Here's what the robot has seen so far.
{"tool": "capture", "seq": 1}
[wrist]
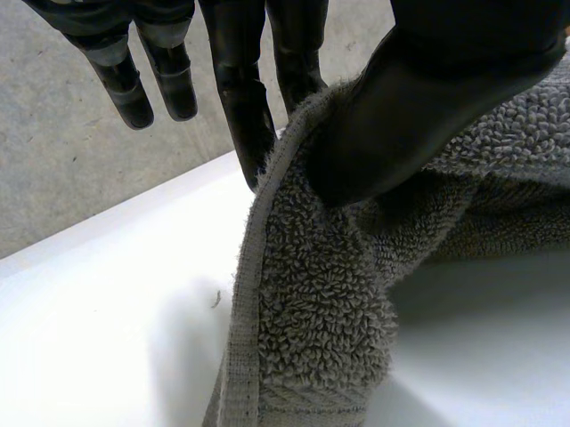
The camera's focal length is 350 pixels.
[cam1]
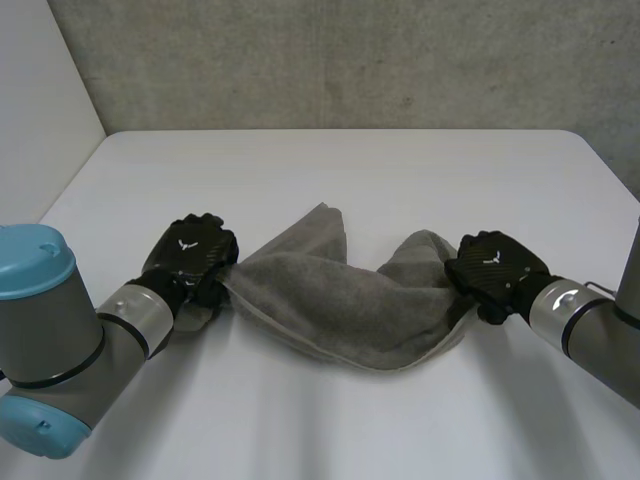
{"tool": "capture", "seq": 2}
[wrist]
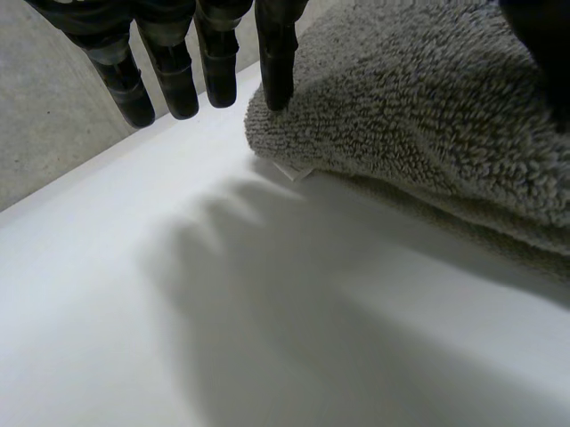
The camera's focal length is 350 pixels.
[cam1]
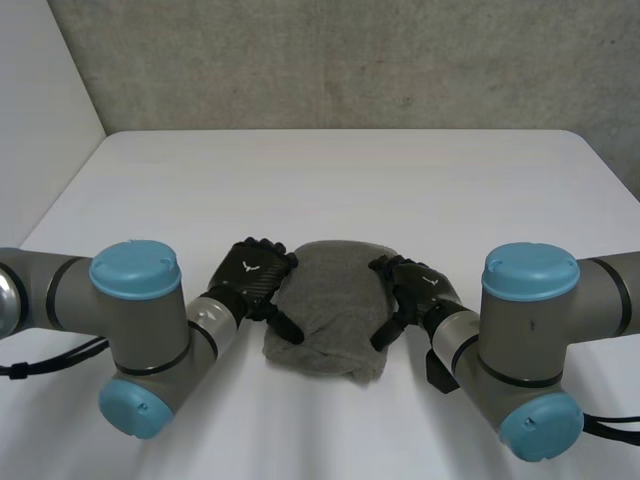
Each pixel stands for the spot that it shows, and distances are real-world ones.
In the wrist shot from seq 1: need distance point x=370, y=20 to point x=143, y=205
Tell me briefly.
About 0.665 m.
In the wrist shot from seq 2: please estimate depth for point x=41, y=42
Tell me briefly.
Somewhere near 0.508 m.
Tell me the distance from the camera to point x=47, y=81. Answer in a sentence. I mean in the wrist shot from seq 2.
That's 0.521 m.
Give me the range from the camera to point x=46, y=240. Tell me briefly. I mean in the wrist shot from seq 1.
Approximately 0.565 m.
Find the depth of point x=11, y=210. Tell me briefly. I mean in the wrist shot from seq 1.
Approximately 0.556 m.
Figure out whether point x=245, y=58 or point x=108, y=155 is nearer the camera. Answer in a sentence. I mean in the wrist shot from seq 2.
Point x=108, y=155 is closer.
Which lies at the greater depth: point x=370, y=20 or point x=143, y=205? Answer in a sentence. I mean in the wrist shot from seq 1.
The more distant is point x=370, y=20.
